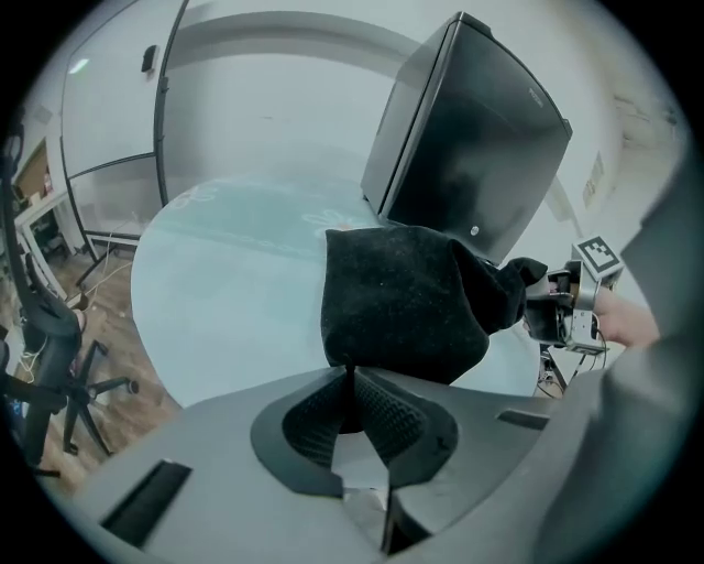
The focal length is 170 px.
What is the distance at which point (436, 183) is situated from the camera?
25.7cm

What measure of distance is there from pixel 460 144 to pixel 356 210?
0.873 ft

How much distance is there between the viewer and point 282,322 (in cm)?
13.3

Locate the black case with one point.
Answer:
[474, 143]

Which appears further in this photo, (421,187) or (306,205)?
(306,205)

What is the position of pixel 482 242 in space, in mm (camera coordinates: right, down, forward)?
(324, -100, 343)

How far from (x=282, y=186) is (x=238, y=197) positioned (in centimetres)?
15.6

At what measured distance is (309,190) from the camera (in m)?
0.445

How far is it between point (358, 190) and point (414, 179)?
1.330 feet

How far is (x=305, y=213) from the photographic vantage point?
312 millimetres

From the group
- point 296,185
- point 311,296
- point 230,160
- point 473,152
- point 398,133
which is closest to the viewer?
point 311,296

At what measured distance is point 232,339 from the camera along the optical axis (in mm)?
107

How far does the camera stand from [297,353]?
11.7 cm

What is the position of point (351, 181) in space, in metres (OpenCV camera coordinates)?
(-0.001, -0.526, 0.773)

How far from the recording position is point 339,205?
40.1 centimetres

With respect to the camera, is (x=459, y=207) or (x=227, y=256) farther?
(x=459, y=207)

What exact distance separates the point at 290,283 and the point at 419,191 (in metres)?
0.273

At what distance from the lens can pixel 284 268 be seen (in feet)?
0.598
